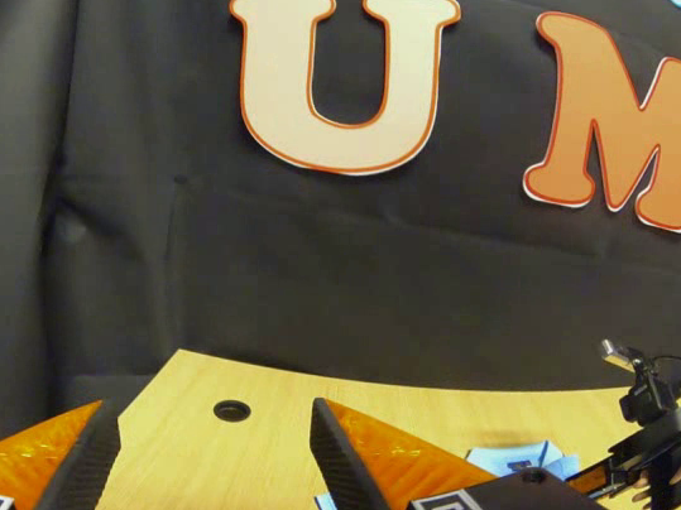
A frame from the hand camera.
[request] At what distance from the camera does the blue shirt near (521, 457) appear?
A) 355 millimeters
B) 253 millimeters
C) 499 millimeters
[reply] C) 499 millimeters
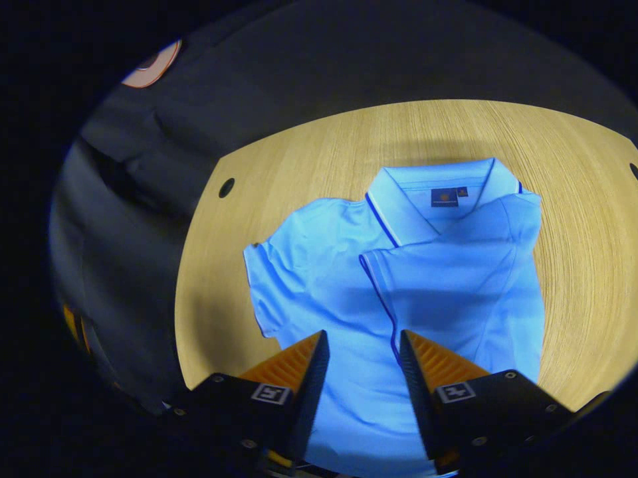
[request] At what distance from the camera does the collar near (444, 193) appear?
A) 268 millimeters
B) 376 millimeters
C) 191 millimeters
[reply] C) 191 millimeters
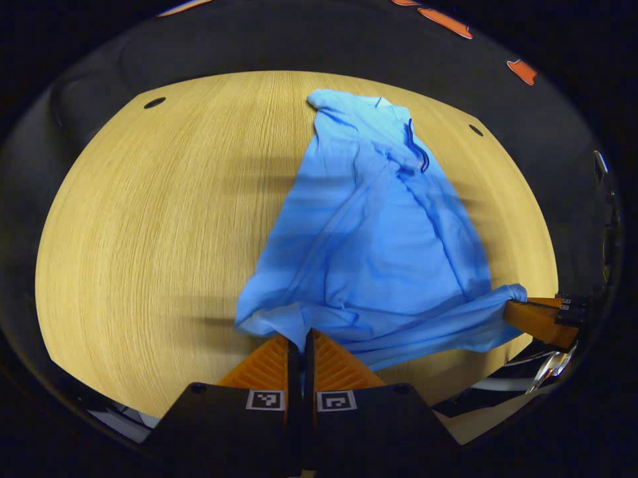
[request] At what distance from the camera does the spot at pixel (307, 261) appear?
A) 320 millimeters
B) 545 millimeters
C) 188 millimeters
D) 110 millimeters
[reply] C) 188 millimeters
